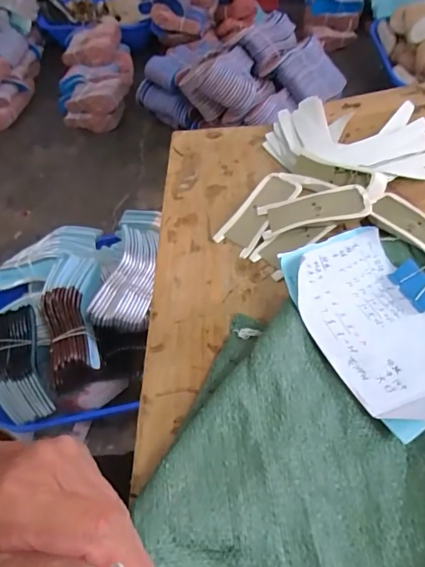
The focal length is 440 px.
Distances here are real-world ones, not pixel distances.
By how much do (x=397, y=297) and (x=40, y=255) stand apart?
91.4 cm

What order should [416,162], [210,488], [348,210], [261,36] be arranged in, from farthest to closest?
[261,36] → [416,162] → [348,210] → [210,488]

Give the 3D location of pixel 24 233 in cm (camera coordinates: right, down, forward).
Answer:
(-65.1, -17.3, 153.8)

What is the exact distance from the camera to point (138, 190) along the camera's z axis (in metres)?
1.648

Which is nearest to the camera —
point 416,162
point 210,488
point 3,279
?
point 210,488

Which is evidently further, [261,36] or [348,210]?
[261,36]

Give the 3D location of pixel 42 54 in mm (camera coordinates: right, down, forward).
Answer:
(-806, -1088, 2112)

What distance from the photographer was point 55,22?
210.3cm

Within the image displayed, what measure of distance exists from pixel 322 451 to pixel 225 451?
0.251 ft

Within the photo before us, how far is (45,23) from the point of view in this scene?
2.081m

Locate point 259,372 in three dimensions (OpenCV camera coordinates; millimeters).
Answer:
(40, 75, 372)

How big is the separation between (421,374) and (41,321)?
0.884 m

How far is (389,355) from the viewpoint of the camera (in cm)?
39.0

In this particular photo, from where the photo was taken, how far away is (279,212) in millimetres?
500

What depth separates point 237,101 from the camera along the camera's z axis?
155.9cm

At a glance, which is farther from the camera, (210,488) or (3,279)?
(3,279)

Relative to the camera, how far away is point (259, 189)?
1.762 feet

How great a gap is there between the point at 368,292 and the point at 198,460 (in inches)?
8.97

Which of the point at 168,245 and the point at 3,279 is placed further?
the point at 3,279

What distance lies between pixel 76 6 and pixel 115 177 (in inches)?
45.91

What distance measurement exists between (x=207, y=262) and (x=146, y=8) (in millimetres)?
2041

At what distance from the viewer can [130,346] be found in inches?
37.36

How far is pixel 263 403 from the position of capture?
1.192ft
